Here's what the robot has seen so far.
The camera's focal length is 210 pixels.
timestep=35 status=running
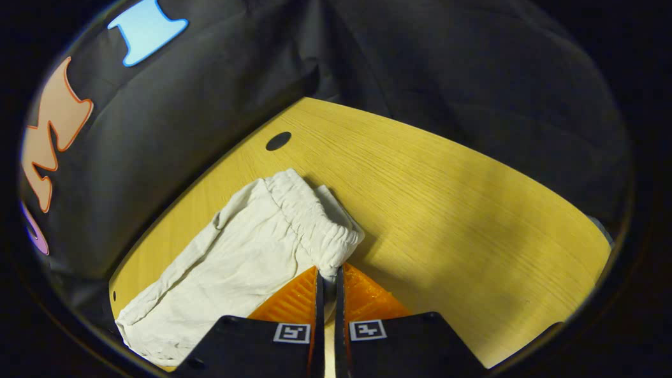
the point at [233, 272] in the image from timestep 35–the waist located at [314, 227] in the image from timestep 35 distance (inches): 4.2
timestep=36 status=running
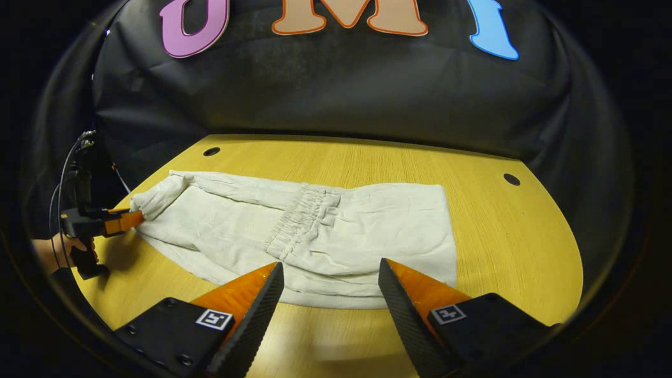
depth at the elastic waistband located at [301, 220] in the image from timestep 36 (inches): 10.5
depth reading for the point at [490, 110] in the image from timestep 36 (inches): 15.4
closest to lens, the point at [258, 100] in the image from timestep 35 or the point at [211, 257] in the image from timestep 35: point at [211, 257] in the image from timestep 35
